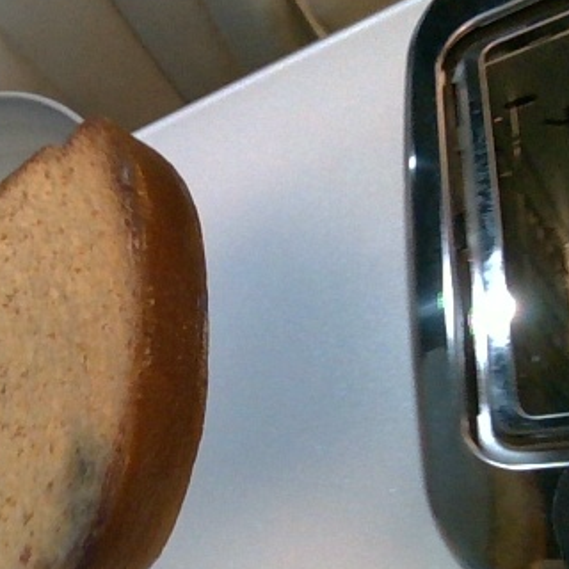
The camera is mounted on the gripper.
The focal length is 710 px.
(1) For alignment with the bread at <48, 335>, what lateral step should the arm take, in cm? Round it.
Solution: About 4cm left, I think.
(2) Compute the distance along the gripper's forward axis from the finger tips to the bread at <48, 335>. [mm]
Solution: That'd be 55mm.
